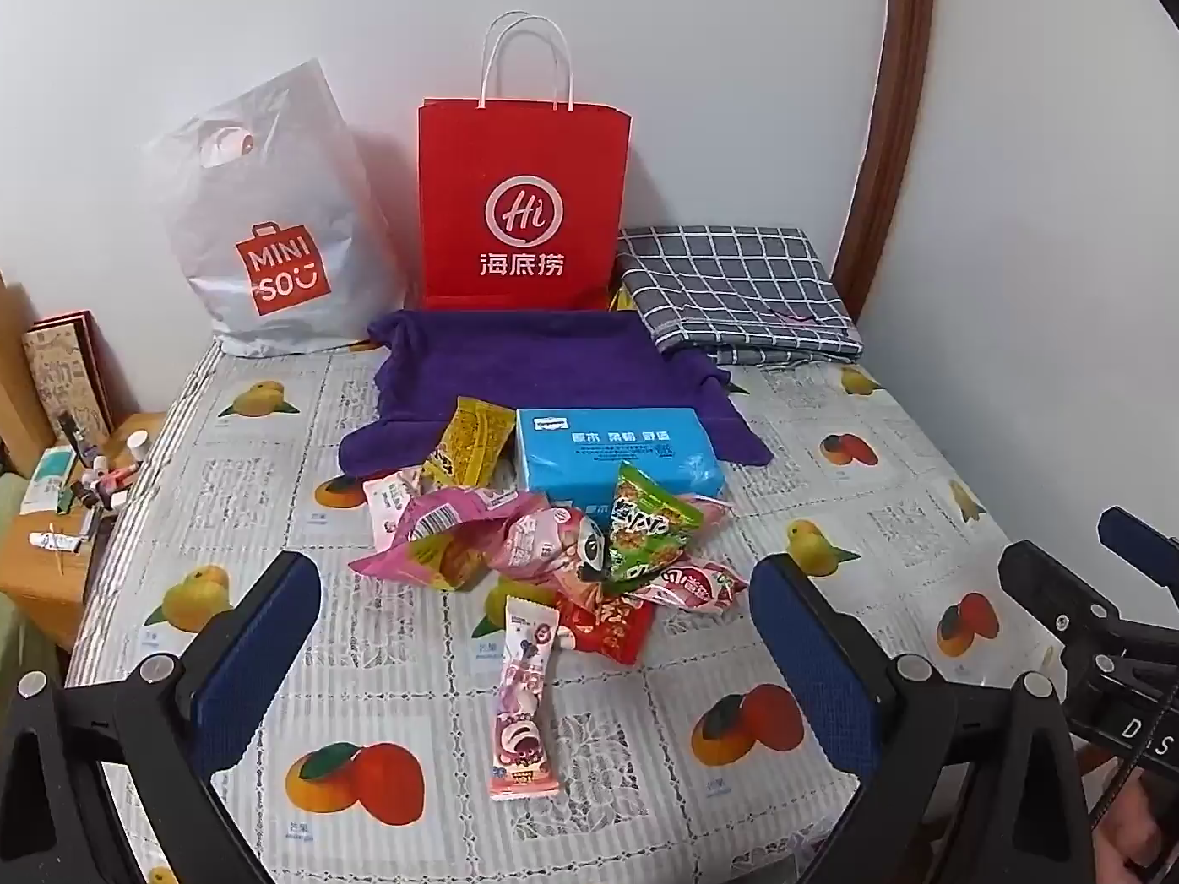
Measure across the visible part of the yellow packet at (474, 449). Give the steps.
True size ≈ 4.7 cm
Opposite edges: (443, 433), (498, 461)
Apparent size = √((498 - 443)² + (461 - 433)²) = 62 px
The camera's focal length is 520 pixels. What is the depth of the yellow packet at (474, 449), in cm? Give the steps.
Depth = focal length × true size / apparent size = 520 × 4.7 / 62 = 39.4 cm
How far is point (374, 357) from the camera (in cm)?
56.5
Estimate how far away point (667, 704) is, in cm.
28.3
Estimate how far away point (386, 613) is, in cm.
32.4
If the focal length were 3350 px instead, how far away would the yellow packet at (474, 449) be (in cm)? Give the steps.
Depth = focal length × true size / apparent size = 3350 × 4.7 / 62 = 254.0 cm
